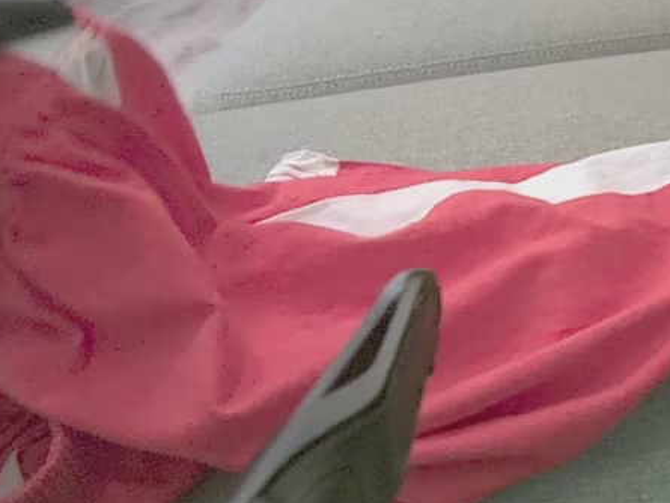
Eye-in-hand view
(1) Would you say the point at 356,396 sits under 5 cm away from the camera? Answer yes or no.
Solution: no
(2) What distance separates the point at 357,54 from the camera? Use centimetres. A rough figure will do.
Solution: 68 cm
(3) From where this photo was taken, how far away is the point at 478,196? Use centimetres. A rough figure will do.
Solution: 24 cm
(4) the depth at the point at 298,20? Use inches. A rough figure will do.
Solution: 30 in
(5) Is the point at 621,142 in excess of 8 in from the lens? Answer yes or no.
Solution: yes
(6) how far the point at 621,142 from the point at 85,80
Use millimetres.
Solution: 219 mm
